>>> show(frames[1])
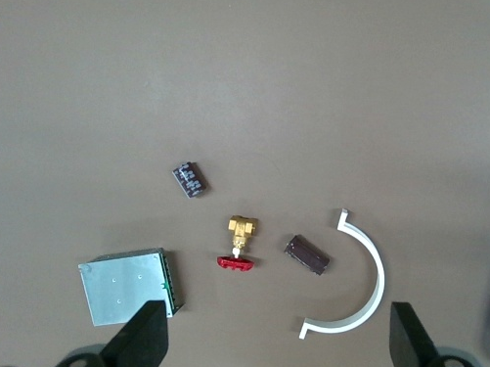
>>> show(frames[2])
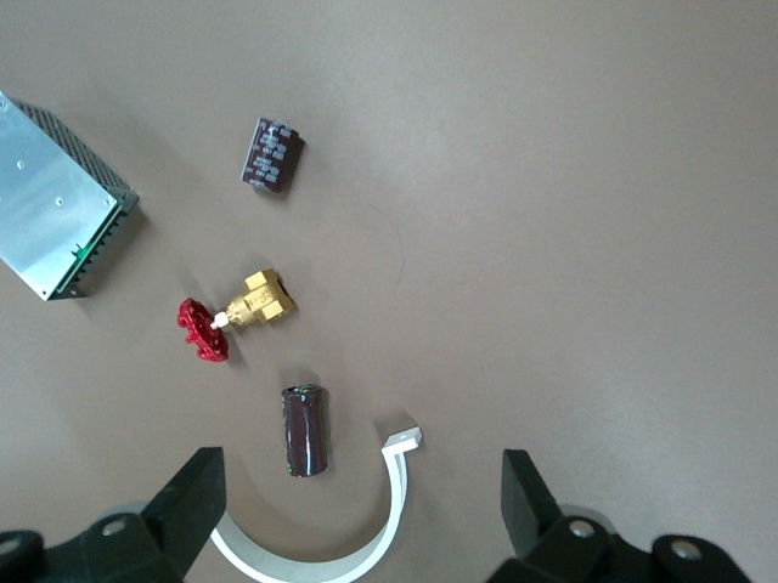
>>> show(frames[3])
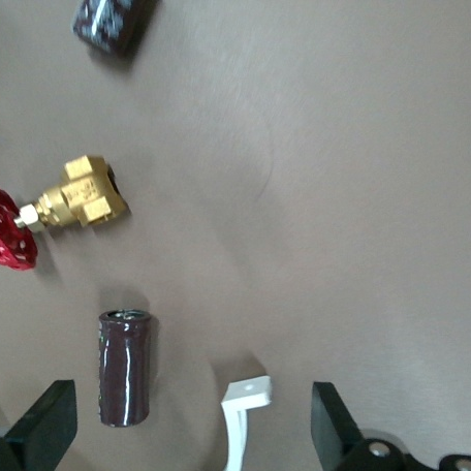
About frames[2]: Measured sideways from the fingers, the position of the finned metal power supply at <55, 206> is twenty-four centimetres to the left.
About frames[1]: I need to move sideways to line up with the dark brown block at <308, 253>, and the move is two centimetres to the right.
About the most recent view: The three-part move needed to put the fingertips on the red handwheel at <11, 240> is ten centimetres to the left, six centimetres up and six centimetres forward.
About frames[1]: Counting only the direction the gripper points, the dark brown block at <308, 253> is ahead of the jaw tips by thirty-six centimetres.
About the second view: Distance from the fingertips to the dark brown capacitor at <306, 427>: nineteen centimetres.
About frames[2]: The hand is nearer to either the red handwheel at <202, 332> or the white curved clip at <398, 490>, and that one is the white curved clip.
